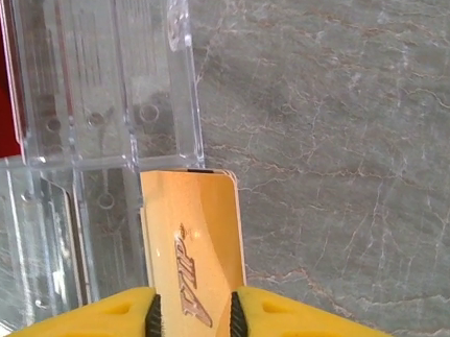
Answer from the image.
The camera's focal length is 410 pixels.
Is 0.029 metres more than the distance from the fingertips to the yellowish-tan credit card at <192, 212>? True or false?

false

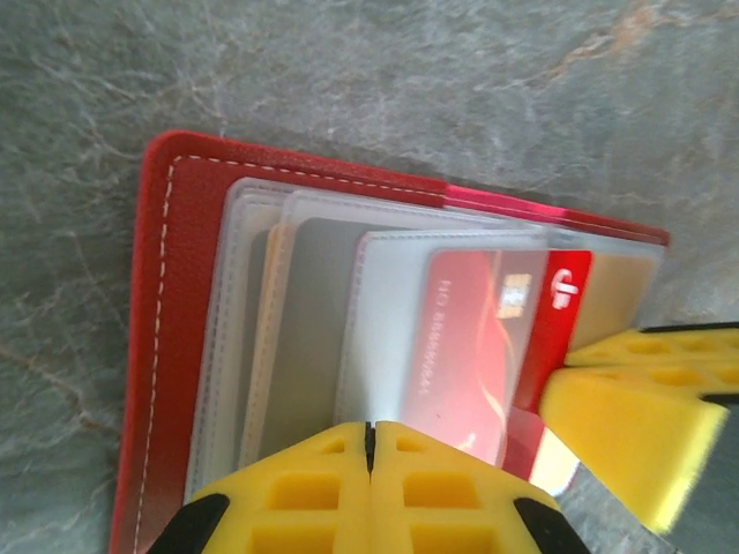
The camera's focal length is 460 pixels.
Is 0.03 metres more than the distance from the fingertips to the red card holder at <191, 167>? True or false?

false

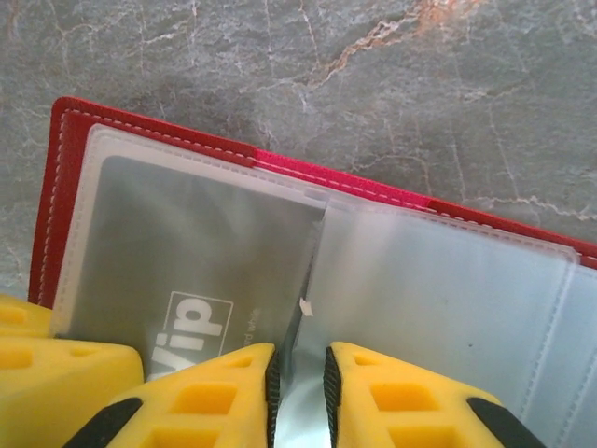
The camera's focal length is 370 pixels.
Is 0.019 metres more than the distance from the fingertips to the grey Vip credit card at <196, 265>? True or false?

false

